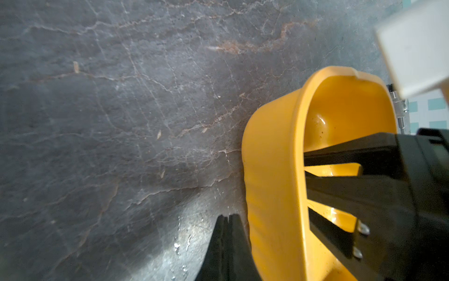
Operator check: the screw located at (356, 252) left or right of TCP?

right

